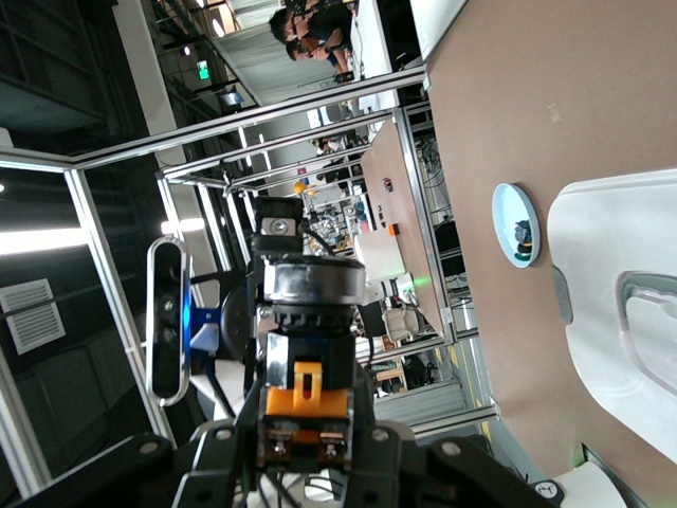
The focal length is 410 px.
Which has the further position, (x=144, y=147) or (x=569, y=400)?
(x=144, y=147)

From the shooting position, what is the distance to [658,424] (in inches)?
12.93

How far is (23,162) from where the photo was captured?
111.5 cm

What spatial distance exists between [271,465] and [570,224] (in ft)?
1.22

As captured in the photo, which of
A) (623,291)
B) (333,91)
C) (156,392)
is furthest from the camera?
(333,91)

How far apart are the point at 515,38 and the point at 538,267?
1.408 feet

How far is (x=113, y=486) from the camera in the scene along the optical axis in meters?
0.10

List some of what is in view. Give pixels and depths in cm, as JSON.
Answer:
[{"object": "switch", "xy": [307, 394], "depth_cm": 12.5}, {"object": "blue plate", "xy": [516, 227], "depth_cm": 84.7}]

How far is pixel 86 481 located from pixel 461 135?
1150 mm

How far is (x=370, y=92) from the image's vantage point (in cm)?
131.4

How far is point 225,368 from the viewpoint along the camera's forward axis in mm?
335

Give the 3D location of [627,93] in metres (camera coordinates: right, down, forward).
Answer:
(0.344, -0.195, 0.487)

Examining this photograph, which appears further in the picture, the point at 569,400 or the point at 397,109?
the point at 397,109

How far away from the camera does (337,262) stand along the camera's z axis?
0.13 metres

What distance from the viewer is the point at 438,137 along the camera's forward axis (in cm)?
133.4

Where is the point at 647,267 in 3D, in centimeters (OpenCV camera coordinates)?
(22.6, 0.9, 29.9)

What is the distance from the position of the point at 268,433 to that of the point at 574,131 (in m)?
0.66

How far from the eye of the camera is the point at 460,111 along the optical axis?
1.07 meters
